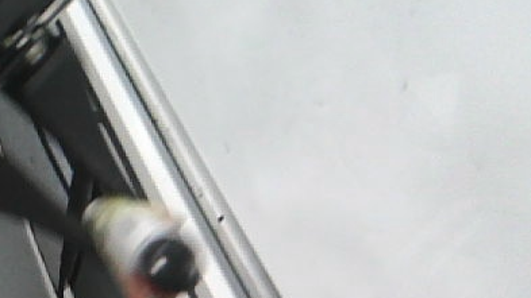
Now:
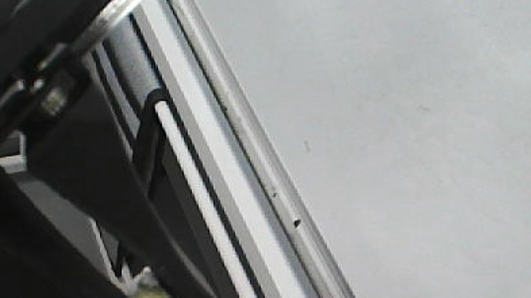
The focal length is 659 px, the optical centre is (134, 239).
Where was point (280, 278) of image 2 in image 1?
[208, 273]
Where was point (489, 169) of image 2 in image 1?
[371, 148]
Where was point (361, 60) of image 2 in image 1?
[267, 65]
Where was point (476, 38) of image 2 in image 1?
[354, 38]
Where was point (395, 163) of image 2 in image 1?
[298, 153]
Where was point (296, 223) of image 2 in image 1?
[220, 219]
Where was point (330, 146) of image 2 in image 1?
[245, 144]
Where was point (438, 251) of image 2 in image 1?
[336, 226]
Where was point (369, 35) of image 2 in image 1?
[272, 43]
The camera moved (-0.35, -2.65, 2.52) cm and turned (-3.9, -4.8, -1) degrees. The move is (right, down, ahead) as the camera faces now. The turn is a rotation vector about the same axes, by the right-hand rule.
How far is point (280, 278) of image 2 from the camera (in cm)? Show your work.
Same point in image 1: (208, 273)
Lens distortion: small
With the camera's turn undone = (208, 273) rotated by (3.9, 4.8, 1) degrees = (264, 230)
Parallax in y = 230 − 278 = -48 px
Pixels from centre = 230 − 239 = -9 px
Depth = (focal length × move down − pixels from centre × move ahead) / parallax = (659 × (-2.65) − (-9) × 2.52) / (-48) = (-1746.35 − (-22.68)) / (-48) = -1723.67 / (-48) = 35.9 cm
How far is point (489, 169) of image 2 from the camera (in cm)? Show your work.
Same point in image 1: (371, 148)
Lens distortion: small
With the camera's turn undone = (371, 148) rotated by (3.9, 4.8, 1) degrees = (441, 103)
Parallax in y = 103 − 169 = -66 px
Pixels from centre = 103 − 239 = -136 px
Depth = (focal length × move down − pixels from centre × move ahead) / parallax = (659 × (-2.65) − (-136) × 2.52) / (-66) = (-1746.35 − (-342.72)) / (-66) = -1403.63 / (-66) = 21.3 cm
